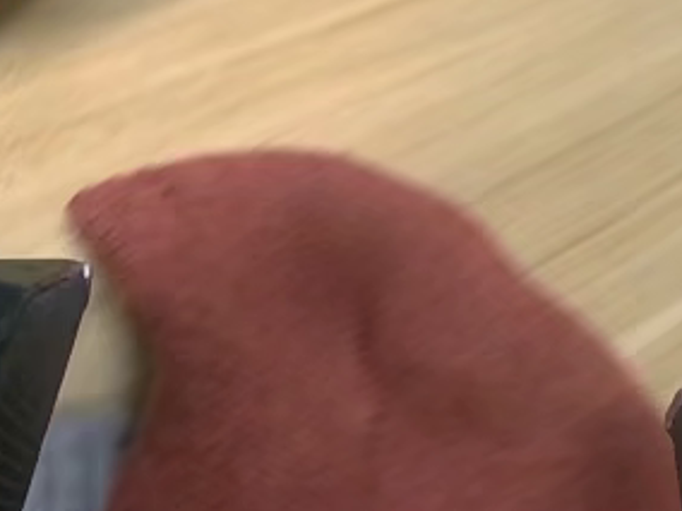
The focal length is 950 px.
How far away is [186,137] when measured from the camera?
0.509 feet

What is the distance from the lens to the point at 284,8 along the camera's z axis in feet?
0.570

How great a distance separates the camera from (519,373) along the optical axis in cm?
14.6

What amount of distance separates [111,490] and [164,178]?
0.054 meters

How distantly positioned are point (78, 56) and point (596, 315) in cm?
9.5

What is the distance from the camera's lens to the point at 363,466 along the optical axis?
0.427 ft

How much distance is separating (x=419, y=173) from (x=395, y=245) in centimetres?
1.4

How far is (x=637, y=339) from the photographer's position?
14.9 centimetres

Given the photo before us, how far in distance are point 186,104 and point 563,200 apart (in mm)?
65

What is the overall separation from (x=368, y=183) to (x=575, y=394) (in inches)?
1.83

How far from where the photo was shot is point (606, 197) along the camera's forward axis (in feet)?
0.537

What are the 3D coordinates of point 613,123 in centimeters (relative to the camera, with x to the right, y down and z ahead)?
(4.9, -2.3, 17.3)

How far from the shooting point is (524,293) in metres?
0.150

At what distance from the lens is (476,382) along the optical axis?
145 mm

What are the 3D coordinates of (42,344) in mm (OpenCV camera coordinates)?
(-27, 8, 85)

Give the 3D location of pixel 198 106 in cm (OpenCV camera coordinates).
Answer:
(-2.4, -2.4, 15.9)

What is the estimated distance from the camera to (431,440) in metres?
0.136
